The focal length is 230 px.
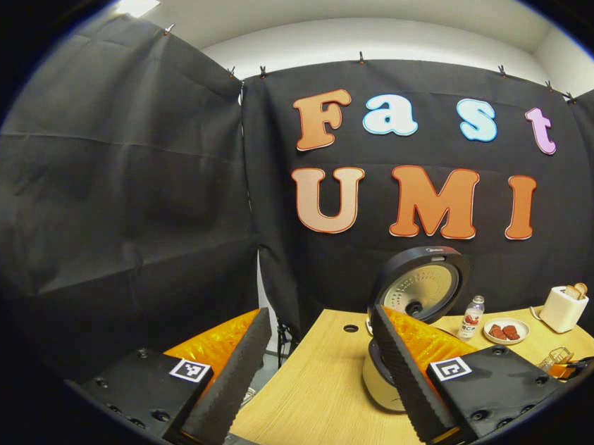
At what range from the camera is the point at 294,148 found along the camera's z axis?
93.6cm

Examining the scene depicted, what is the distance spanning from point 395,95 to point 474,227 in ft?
2.272

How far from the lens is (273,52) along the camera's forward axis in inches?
36.41

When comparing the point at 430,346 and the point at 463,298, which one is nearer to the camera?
the point at 430,346

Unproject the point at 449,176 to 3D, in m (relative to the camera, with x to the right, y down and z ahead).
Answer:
(0.570, -0.196, 0.689)

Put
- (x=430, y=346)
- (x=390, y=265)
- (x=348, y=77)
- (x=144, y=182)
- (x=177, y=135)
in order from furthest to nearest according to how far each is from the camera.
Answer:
1. (x=348, y=77)
2. (x=177, y=135)
3. (x=144, y=182)
4. (x=390, y=265)
5. (x=430, y=346)

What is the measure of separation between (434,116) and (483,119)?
236 millimetres

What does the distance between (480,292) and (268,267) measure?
0.987 m

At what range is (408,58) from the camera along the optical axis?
69.4 cm

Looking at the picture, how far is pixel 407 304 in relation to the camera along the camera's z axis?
16.79 inches

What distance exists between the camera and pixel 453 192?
2.263 feet

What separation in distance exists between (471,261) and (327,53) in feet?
4.265

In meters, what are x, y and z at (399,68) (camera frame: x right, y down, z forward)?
(0.437, -0.786, 0.706)

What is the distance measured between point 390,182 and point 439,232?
0.293m

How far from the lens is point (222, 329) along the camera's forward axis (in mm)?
116

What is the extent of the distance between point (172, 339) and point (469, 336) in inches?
37.37

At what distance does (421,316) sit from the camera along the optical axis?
43.3 cm

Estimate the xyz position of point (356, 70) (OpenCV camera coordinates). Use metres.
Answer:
(0.254, -0.792, 0.781)

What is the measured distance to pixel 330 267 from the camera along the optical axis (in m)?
0.945

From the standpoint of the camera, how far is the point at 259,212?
40.88 inches

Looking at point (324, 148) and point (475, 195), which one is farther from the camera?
point (324, 148)

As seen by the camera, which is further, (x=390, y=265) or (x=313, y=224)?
(x=313, y=224)

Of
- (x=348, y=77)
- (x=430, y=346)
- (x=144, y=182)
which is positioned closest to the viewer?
(x=430, y=346)
